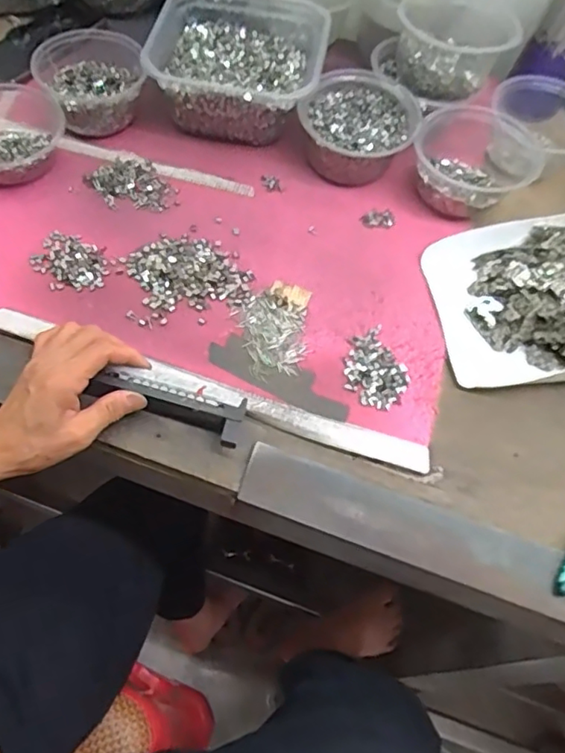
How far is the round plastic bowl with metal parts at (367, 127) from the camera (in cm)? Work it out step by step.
Opposite edges: (297, 117), (422, 117)
True size ≈ 12.6 cm
Size in pixels = 422 − 297 = 125 px
Focal length ≈ 590 px
Depth = focal length × true size ÷ size in pixels = 590 × 12.6 ÷ 125 = 59.5 cm
